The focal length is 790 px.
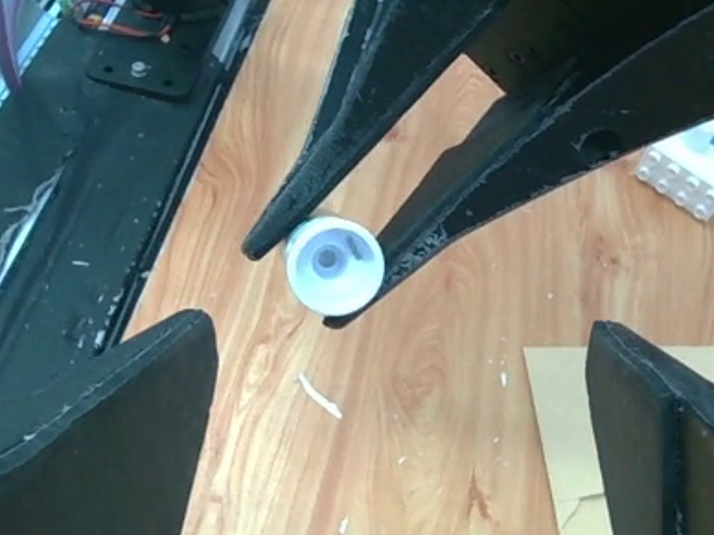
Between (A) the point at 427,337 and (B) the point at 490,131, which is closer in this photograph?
(B) the point at 490,131

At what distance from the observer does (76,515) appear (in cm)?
9.5

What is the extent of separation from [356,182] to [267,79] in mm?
111

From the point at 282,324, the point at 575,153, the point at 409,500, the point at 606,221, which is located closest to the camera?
the point at 575,153

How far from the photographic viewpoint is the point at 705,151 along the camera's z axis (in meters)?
0.540

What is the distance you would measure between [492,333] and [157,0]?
0.334 m

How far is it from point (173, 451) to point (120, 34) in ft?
1.625

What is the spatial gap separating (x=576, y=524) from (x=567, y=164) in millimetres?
302

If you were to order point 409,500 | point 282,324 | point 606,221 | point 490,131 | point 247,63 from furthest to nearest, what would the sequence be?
point 247,63
point 606,221
point 282,324
point 409,500
point 490,131

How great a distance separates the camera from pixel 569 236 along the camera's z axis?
52.1 cm

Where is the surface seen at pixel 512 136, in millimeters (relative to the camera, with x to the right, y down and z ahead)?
(32, -27, 158)

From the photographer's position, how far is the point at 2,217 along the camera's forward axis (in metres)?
0.471

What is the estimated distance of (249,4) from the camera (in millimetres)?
614

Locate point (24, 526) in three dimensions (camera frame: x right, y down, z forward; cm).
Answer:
(-3.3, 2.6, 8.4)

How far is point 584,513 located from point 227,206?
10.86 inches

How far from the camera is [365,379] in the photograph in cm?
44.3

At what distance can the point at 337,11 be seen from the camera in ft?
2.055

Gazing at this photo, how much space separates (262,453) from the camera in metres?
0.412

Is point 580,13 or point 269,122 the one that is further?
point 269,122

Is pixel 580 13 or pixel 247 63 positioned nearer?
pixel 580 13

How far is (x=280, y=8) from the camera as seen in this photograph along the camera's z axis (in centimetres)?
61.9

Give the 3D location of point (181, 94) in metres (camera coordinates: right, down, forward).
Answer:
(-0.117, -0.117, 0.541)

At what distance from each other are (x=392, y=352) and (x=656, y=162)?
9.59 inches
